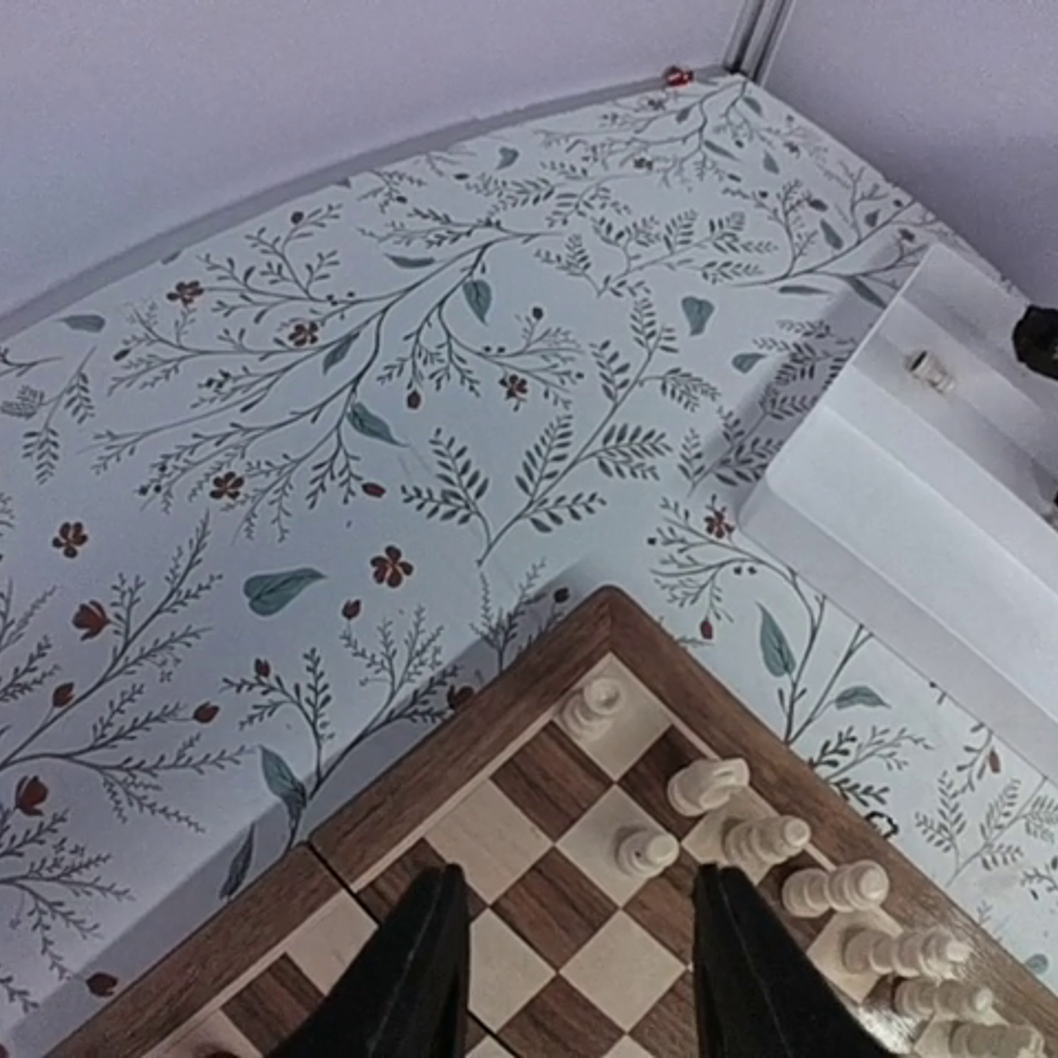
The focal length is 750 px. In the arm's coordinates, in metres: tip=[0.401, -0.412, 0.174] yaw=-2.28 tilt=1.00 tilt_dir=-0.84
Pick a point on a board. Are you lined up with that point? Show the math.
Board: pixel (578, 946)
Going straight down, the gripper lands at: (492, 912)
Error right in the picture ≈ 0.028 m
Error up in the picture ≈ -0.011 m
Picture right, in the arm's axes = (cos(yaw), sin(yaw)) = (cos(-2.28), sin(-2.28)) = (-0.651, -0.759)
Picture up, in the arm's axes = (-sin(yaw), cos(yaw)) = (0.759, -0.651)
Move = error right × picture right + error up × picture up = 0.028 × (-0.651, -0.759) + (-0.011) × (0.759, -0.651) = (-0.027, -0.014) m
Goal = tip + move = (0.401, -0.412) + (-0.027, -0.014) = (0.374, -0.426) m
Length of the move = √((-0.027)² + (-0.014)²) = 0.030 m
Lined up (within 0.02 m)? 0.030 ≥ 0.02, so no
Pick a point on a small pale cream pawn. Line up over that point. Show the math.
Small pale cream pawn: pixel (759, 843)
Going straight down, the gripper lands at: (492, 912)
Error right in the picture ≈ 0.087 m
Error up in the picture ≈ 0.022 m
Picture right, in the arm's axes = (cos(yaw), sin(yaw)) = (cos(-2.28), sin(-2.28)) = (-0.651, -0.759)
Picture up, in the arm's axes = (-sin(yaw), cos(yaw)) = (0.759, -0.651)
Move = error right × picture right + error up × picture up = 0.087 × (-0.651, -0.759) + 0.022 × (0.759, -0.651) = (-0.040, -0.080) m
Goal = tip + move = (0.401, -0.412) + (-0.040, -0.080) = (0.361, -0.492) m
Length of the move = √((-0.040)² + (-0.080)²) = 0.089 m
Lined up to begin with (within 0.02 m)? 0.089 ≥ 0.02, so no
